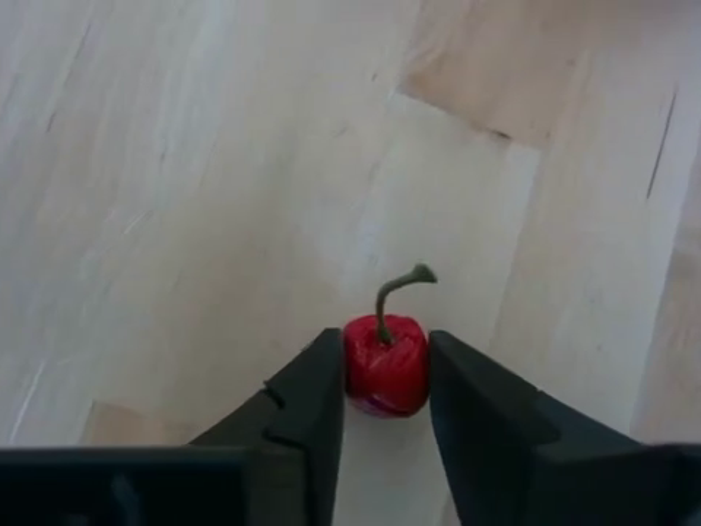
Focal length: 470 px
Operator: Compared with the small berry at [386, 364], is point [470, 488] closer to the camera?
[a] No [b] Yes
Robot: [b] Yes
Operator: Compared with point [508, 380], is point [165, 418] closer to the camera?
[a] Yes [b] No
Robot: [b] No
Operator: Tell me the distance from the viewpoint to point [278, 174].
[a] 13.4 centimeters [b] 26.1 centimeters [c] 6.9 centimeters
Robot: [a] 13.4 centimeters
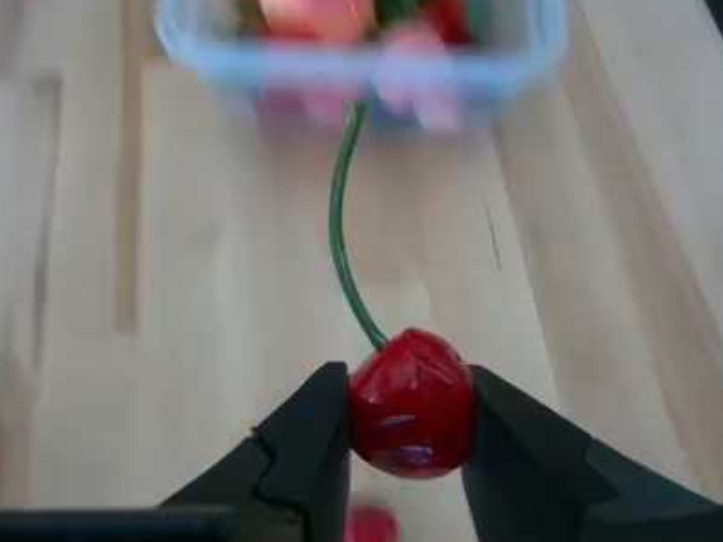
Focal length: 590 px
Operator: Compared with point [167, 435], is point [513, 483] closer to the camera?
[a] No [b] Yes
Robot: [b] Yes
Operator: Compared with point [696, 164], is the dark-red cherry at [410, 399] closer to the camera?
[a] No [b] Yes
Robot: [b] Yes
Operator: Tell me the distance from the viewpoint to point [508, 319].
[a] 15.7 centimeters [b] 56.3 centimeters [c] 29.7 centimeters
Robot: [c] 29.7 centimeters
